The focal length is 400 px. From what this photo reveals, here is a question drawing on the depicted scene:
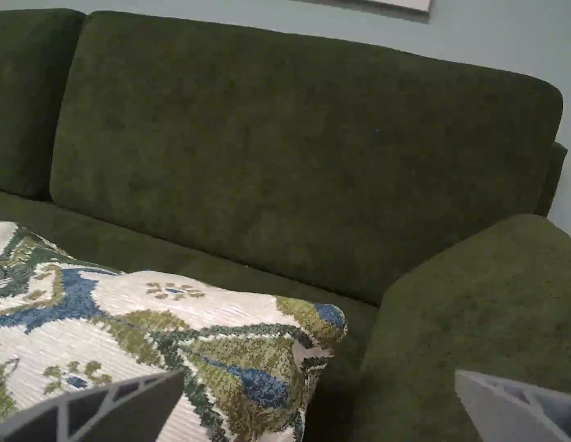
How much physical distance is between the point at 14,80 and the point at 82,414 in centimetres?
107.6

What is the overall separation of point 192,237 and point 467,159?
521mm

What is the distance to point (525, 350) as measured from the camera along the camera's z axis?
0.274m

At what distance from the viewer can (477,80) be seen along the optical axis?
0.644 metres

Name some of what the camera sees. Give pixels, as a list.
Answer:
- pillow [122, 349]
- armrest [514, 370]

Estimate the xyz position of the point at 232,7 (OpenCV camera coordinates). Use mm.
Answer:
(-148, -583, 1093)

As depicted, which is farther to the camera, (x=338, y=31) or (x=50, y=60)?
(x=338, y=31)

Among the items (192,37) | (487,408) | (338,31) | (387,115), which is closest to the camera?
(487,408)

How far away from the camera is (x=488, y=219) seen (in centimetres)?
61.5

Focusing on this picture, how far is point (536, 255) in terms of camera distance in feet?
1.296

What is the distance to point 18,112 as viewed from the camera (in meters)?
0.896

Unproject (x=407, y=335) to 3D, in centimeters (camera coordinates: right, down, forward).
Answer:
(12.9, 12.0, 40.4)

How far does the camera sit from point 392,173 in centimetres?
65.7

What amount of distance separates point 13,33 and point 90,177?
1.452ft

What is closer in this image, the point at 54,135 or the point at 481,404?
the point at 481,404

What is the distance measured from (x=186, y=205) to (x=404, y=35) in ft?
2.190

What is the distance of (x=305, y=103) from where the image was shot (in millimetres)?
710

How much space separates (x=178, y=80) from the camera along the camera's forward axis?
0.786 m
